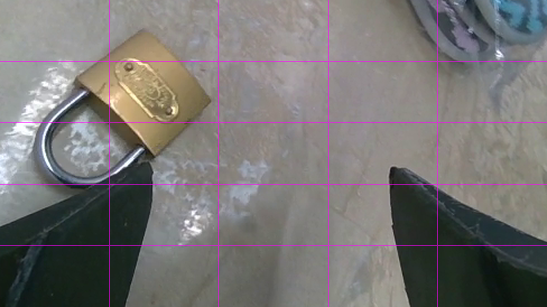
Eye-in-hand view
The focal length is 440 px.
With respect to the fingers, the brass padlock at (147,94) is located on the left.
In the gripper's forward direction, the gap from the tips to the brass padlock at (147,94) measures 0.023 meters.
